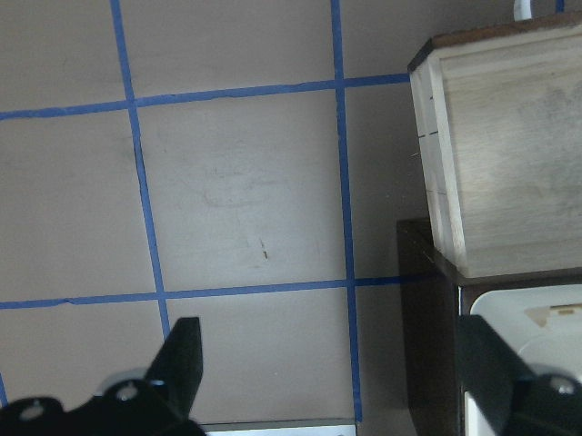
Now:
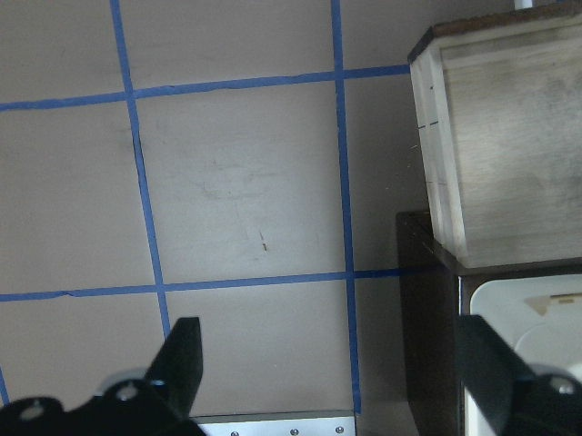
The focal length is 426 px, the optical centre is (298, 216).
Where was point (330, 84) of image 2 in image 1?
[331, 93]
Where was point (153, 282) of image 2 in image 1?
[154, 290]
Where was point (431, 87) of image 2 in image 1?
[431, 97]
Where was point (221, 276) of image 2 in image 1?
[222, 284]
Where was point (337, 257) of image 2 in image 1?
[338, 265]
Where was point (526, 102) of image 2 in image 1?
[526, 111]
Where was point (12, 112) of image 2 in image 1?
[14, 120]
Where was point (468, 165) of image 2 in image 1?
[468, 174]
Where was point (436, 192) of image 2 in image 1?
[436, 201]
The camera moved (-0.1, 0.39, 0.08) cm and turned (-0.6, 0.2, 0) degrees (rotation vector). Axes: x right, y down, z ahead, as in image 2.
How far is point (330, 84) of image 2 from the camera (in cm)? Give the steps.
Same point in image 1: (331, 93)
Lens distortion: small
Without the rotation = (331, 93) rotated by (0.6, -0.2, 0) degrees = (330, 88)
Shift in y = 88 - 84 = 4 px, too small to triangulate
Estimated depth ≈ 47.9 cm
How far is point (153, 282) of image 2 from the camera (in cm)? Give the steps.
Same point in image 1: (154, 290)
Lens distortion: small
Without the rotation = (154, 290) rotated by (0.6, -0.2, 0) degrees = (153, 285)
Shift in y = 285 - 282 = 3 px, too small to triangulate
Estimated depth ≈ 53.7 cm
